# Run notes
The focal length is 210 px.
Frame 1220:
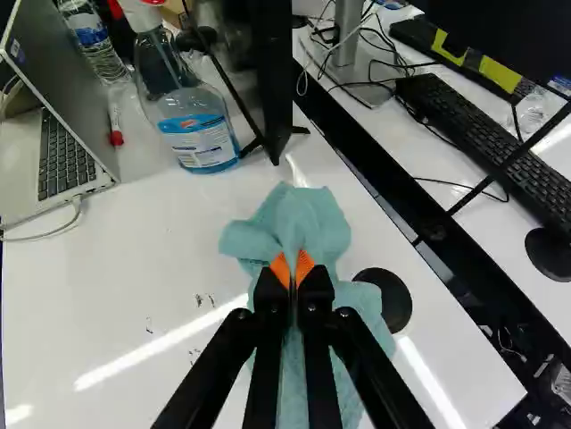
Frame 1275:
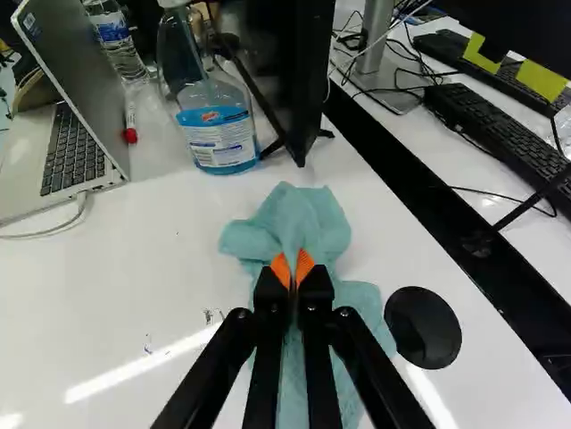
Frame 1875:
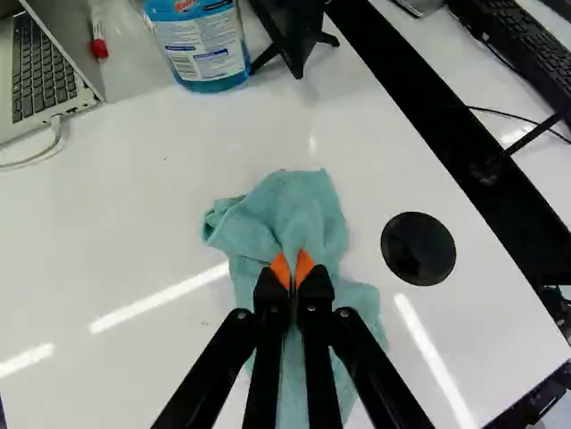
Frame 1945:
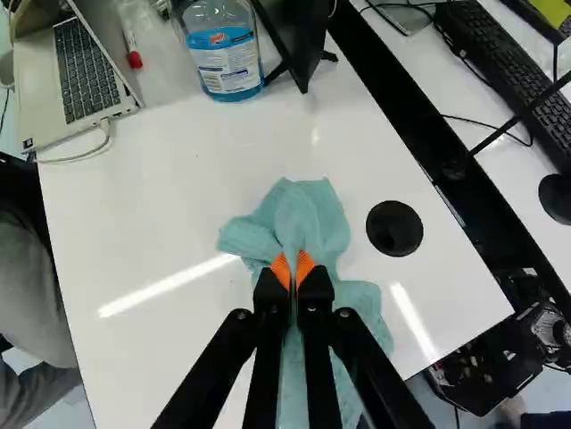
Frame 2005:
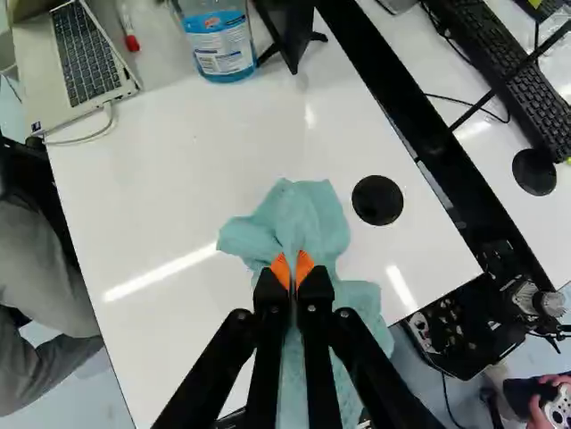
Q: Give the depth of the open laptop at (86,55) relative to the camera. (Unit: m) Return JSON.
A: {"answer_m": 0.402}
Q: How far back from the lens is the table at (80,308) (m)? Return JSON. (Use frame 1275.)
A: {"answer_m": 0.257}
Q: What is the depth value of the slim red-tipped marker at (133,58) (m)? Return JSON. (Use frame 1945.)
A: {"answer_m": 0.396}
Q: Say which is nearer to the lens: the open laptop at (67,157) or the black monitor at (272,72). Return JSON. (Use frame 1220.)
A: {"answer": "black monitor"}
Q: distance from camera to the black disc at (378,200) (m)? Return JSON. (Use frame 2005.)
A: {"answer_m": 0.368}
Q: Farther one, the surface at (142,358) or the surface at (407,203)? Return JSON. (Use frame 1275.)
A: {"answer": "surface at (407,203)"}
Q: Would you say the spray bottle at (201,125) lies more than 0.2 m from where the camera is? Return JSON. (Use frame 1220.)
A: {"answer": true}
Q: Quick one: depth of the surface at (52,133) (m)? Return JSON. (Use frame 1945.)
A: {"answer_m": 0.356}
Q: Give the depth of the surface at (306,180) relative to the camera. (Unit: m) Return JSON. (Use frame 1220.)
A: {"answer_m": 0.394}
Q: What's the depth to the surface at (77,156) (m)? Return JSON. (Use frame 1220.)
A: {"answer_m": 0.397}
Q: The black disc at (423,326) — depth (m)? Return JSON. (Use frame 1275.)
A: {"answer_m": 0.251}
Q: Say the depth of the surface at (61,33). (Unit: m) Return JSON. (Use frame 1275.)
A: {"answer_m": 0.251}
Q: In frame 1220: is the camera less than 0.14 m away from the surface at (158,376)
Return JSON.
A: {"answer": false}
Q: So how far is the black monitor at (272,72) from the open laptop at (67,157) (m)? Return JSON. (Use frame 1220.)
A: {"answer_m": 0.438}
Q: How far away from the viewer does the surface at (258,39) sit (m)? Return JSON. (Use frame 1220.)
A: {"answer_m": 0.205}
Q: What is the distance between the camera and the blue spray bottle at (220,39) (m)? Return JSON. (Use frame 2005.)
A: {"answer_m": 0.328}
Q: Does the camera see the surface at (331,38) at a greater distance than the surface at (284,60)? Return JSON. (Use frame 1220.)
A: {"answer": true}
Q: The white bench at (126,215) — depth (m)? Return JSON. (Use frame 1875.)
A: {"answer_m": 0.265}
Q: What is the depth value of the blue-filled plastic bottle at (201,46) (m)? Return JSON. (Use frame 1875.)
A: {"answer_m": 0.255}
